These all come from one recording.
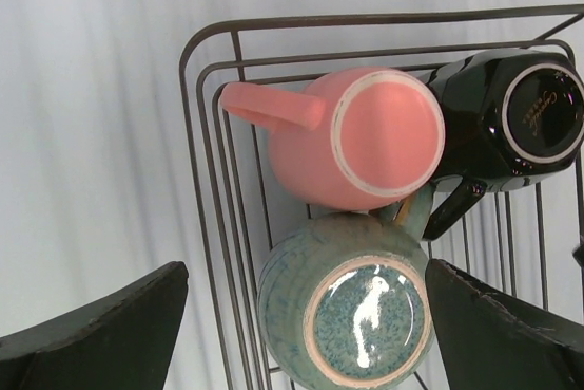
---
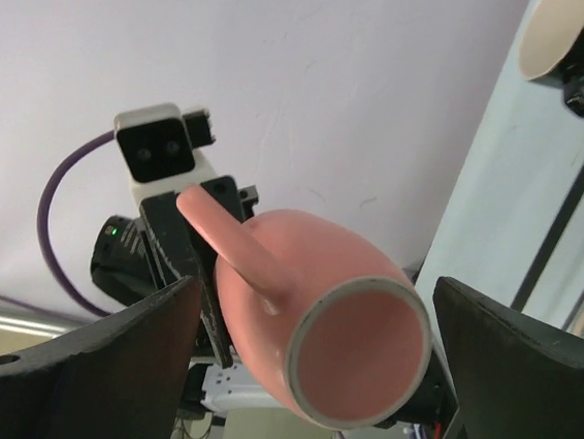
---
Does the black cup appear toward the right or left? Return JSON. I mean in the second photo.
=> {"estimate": "right"}
